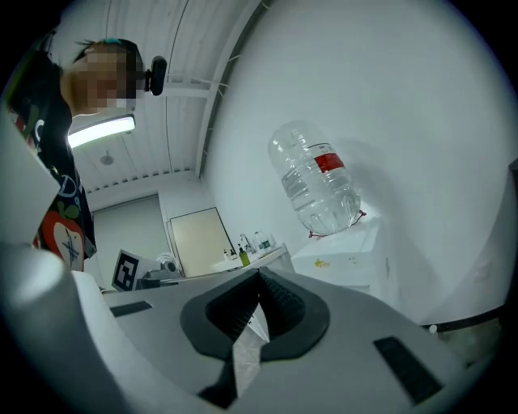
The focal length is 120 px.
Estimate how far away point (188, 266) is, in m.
1.676
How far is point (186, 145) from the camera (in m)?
2.071
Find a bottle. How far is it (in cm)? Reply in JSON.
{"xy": [318, 178], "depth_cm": 35.9}
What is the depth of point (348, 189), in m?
0.339
